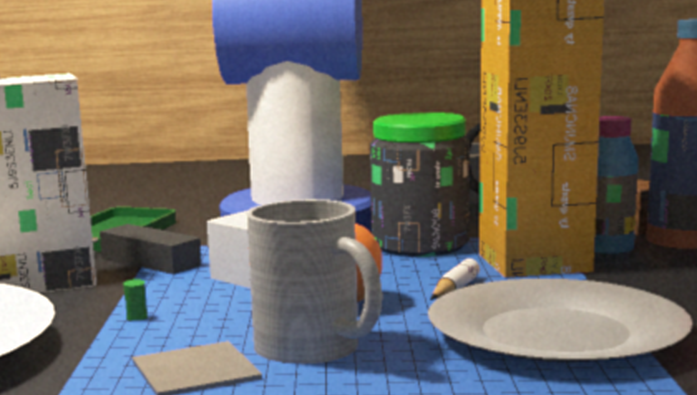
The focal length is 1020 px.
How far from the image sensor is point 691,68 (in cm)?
85.0

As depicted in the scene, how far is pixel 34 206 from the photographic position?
30.39 inches

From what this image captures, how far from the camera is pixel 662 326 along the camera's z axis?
64.6 centimetres

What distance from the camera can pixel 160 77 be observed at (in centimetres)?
135.7

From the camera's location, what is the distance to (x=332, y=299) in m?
0.622

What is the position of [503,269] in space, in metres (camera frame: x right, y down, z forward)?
(0.118, 0.056, 0.797)

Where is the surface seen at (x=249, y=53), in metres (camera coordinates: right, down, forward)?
(-0.084, -0.121, 0.874)

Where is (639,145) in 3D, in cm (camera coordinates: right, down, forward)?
(37.5, -6.6, 137.8)

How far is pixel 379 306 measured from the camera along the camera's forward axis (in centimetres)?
59.7

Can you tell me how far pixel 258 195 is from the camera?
0.921 meters

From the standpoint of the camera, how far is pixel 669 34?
53.64 inches

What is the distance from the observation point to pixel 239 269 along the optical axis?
0.789 meters
